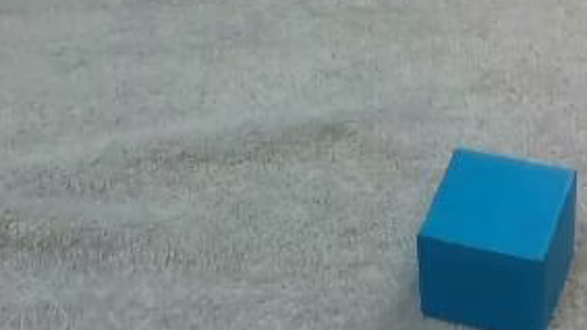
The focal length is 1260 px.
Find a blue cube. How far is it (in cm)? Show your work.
Pixel: (500, 225)
Edge pixels: (478, 326), (514, 158)
Apparent size = √((514 - 478)² + (326 - 158)²) = 172 px
True size ≈ 5.5 cm
Depth = focal length × true size / apparent size = 1260 × 5.5 / 172 = 40.3 cm
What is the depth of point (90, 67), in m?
0.522
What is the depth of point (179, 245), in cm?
44.6
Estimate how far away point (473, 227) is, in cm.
38.5
